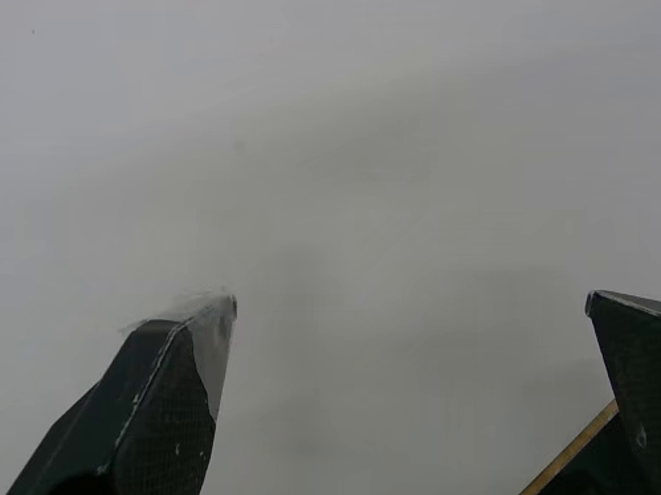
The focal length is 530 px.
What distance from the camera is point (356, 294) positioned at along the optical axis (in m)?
0.13

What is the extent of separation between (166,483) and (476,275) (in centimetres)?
8.5

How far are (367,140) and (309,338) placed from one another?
5.7cm

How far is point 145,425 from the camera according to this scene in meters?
0.06

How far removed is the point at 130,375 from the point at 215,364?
0.02 metres

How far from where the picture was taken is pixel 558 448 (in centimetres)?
10.7

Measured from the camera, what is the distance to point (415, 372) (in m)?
0.12

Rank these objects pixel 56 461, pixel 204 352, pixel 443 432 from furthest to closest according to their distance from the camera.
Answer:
1. pixel 443 432
2. pixel 204 352
3. pixel 56 461

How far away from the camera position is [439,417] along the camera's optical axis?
0.375 feet

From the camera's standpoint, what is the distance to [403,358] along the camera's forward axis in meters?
0.12

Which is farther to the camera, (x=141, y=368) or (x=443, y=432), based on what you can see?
(x=443, y=432)

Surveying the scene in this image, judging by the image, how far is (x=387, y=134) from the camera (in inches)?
5.66

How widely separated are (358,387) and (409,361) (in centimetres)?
1.3

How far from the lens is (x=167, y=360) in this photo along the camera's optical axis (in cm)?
6.9

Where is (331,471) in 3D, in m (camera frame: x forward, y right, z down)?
(0.109, 0.000, 0.048)

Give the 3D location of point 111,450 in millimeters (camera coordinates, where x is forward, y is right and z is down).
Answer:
(57, -24, 23)

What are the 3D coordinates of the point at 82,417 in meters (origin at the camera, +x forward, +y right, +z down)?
(0.061, -0.029, 0.020)

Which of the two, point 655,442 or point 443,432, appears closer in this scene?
point 655,442

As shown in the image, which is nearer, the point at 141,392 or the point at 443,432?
the point at 141,392

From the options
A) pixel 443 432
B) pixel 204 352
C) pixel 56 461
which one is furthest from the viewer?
pixel 443 432

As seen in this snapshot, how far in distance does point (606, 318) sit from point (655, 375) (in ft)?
0.05

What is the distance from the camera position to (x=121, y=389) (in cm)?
6.4
